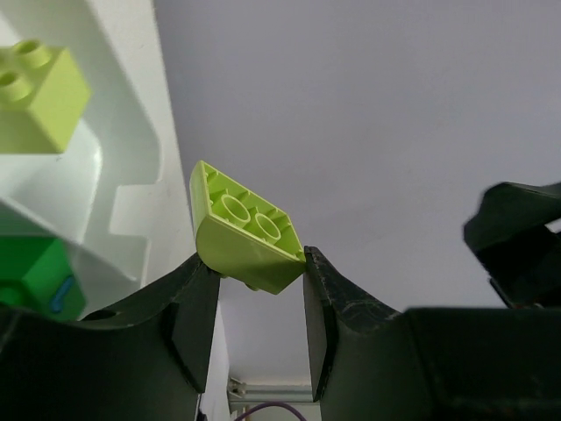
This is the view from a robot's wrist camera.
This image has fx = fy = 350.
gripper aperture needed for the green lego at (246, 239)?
about 4.8 cm
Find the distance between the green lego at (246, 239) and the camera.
about 11.6 cm
